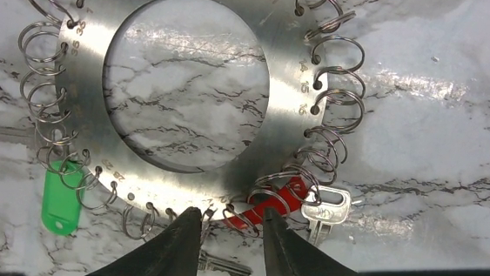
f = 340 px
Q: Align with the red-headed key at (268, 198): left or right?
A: right
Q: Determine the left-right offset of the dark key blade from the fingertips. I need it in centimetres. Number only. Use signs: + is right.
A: -0.5
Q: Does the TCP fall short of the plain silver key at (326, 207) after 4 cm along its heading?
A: no
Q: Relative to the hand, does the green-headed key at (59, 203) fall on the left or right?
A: left
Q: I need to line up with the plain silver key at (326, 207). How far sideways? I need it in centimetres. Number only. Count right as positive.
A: 4.9
